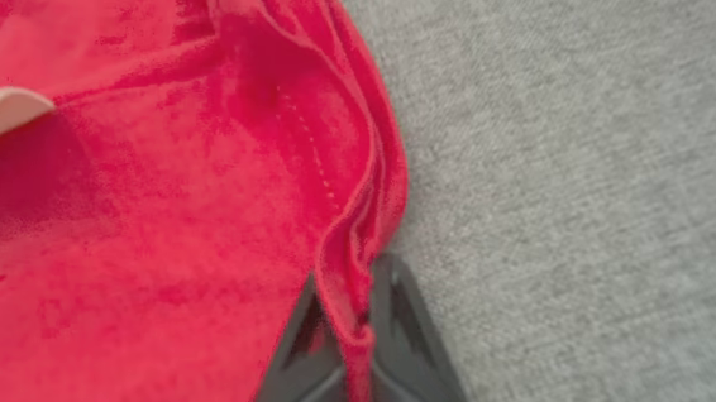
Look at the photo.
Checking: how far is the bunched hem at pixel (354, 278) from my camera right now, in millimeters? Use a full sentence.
Relative to the camera, the bunched hem at pixel (354, 278) sits at a depth of 93 millimeters.
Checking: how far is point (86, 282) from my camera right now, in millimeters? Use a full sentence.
Relative to the camera, point (86, 282) sits at a depth of 105 millimeters.
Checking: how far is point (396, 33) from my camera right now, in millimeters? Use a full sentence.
Relative to the camera, point (396, 33) sits at a depth of 130 millimeters.
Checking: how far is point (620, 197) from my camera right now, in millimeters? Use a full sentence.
Relative to the camera, point (620, 197) sits at a depth of 100 millimeters.
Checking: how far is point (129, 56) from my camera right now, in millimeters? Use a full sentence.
Relative to the camera, point (129, 56) sits at a depth of 131 millimeters.
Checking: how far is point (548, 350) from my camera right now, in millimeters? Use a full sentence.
Relative to the camera, point (548, 350) sits at a depth of 90 millimeters.
